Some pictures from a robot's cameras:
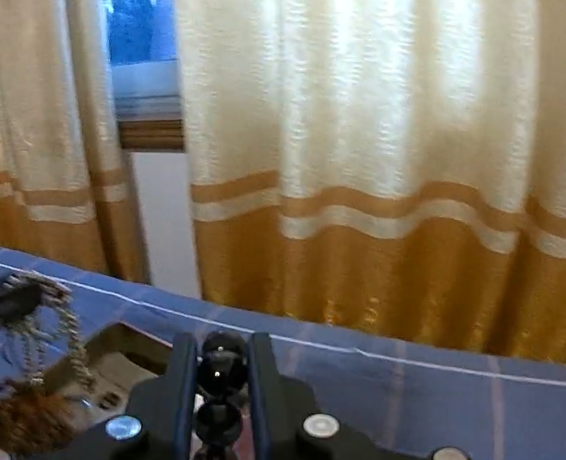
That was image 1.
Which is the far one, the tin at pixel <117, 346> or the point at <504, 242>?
The point at <504, 242>.
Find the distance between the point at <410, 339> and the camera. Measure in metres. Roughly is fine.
0.80 m.
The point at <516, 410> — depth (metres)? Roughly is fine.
0.29 m.
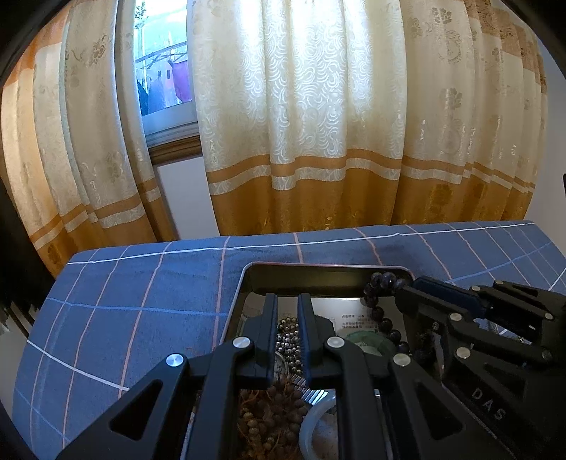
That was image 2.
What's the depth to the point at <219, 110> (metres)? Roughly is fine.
0.42 m.
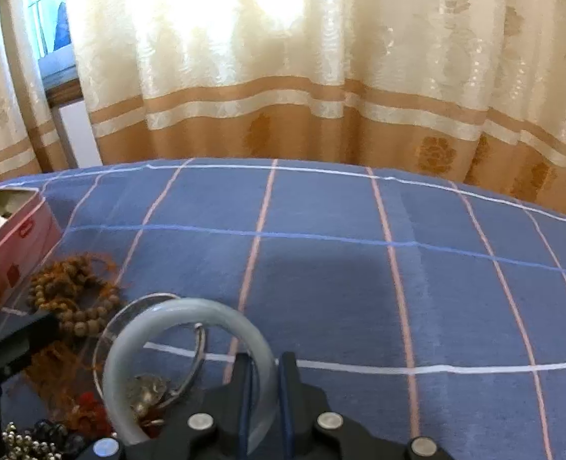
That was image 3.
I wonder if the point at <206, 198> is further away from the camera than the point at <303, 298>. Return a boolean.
True
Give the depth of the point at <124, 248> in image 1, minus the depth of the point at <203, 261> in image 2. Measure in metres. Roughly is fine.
0.61 m.
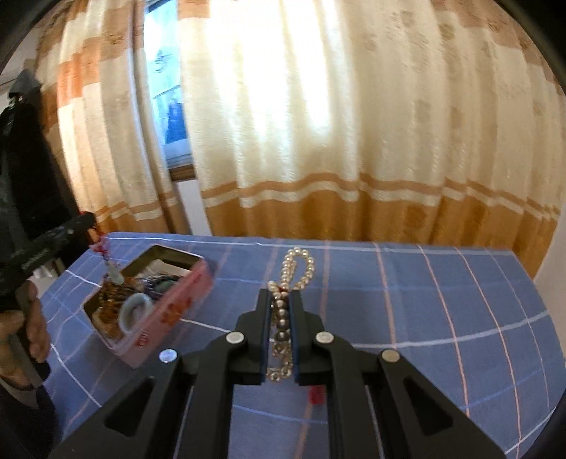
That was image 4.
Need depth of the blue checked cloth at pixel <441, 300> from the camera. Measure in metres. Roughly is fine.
0.24 m.
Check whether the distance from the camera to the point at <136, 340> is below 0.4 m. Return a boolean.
True
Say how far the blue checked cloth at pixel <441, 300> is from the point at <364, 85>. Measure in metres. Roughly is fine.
0.59 m.
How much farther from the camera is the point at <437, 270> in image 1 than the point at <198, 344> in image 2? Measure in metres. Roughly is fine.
0.57 m.
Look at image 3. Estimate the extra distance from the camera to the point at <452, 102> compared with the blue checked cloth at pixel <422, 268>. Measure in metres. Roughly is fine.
0.31 m.
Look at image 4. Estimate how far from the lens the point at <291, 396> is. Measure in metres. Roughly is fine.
0.18 m.
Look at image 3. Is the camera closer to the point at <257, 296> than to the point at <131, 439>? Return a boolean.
False
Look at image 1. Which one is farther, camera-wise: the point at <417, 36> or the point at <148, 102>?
The point at <148, 102>.
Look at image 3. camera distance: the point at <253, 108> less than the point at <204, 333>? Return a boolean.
False
